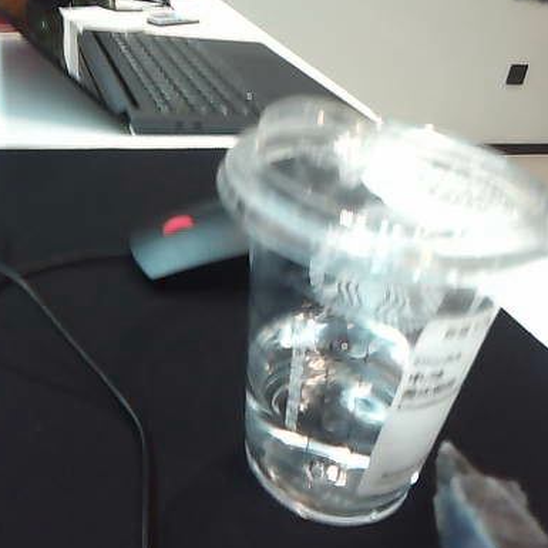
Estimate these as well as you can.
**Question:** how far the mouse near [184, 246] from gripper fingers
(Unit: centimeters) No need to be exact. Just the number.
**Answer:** 22

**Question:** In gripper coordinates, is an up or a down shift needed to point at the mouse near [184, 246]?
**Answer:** down

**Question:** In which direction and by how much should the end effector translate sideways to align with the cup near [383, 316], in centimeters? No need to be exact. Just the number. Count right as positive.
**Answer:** +4

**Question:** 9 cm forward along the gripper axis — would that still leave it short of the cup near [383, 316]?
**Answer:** no

